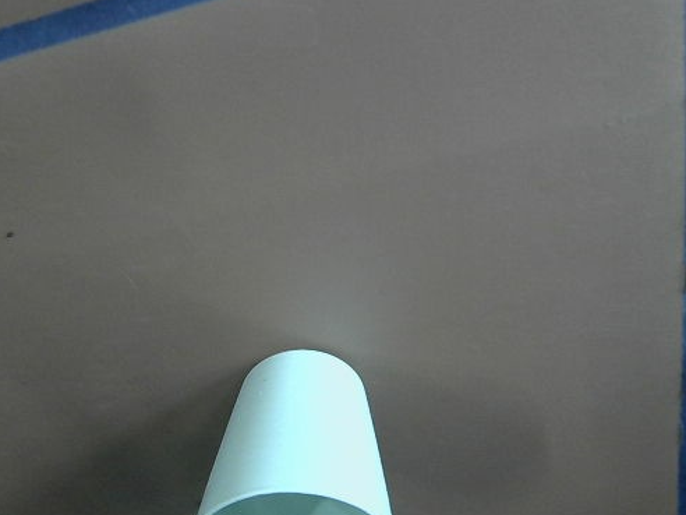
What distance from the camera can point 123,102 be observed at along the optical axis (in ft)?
0.755

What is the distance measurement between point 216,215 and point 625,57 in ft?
0.522

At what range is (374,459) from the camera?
254mm

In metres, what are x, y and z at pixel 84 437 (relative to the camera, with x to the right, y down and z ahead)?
(-0.127, 0.088, 0.320)

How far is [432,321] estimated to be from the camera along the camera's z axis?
0.931 ft

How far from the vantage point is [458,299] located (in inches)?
10.92

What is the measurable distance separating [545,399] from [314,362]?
0.379ft

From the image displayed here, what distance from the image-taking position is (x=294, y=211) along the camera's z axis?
254mm

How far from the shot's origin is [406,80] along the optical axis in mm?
227

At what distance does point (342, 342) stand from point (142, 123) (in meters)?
0.125

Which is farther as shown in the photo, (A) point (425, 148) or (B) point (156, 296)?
(B) point (156, 296)

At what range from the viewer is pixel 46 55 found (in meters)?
0.221

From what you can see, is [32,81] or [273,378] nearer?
[32,81]

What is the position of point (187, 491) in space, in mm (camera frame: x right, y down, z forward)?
(-82, 124, 343)

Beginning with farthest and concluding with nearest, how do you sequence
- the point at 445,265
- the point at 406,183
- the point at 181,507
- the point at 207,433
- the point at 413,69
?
the point at 181,507 → the point at 207,433 → the point at 445,265 → the point at 406,183 → the point at 413,69

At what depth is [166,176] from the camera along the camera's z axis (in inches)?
9.66

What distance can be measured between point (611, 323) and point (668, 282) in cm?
2.9

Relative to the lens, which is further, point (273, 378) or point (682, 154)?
point (273, 378)

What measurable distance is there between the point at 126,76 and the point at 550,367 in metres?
0.217

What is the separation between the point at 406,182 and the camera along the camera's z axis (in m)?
0.247

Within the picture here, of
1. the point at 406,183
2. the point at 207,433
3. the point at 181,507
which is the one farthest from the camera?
the point at 181,507

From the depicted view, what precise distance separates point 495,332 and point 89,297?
176 mm

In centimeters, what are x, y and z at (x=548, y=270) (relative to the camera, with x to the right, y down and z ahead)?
(8.6, 0.5, 26.9)
